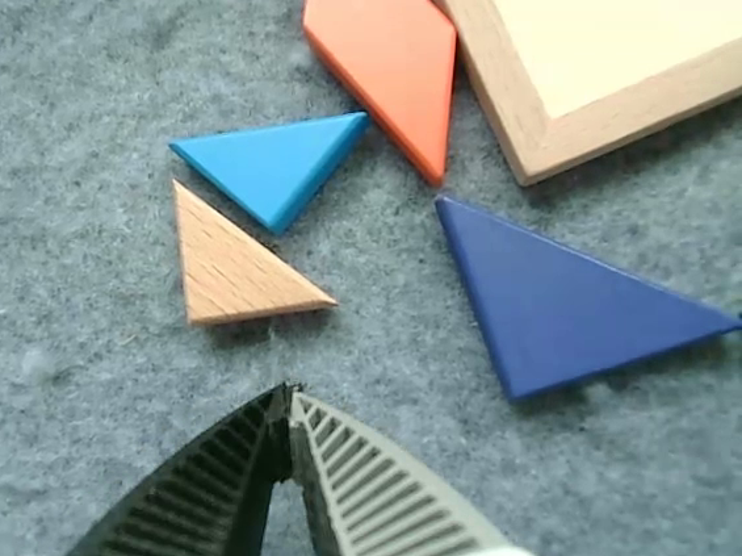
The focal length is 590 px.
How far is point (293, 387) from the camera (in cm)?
13.7
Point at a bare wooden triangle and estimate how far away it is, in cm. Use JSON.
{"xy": [233, 263], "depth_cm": 13.4}
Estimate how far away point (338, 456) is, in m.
0.102
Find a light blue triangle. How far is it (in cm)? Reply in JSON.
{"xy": [273, 162], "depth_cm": 13.5}
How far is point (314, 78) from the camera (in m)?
0.145
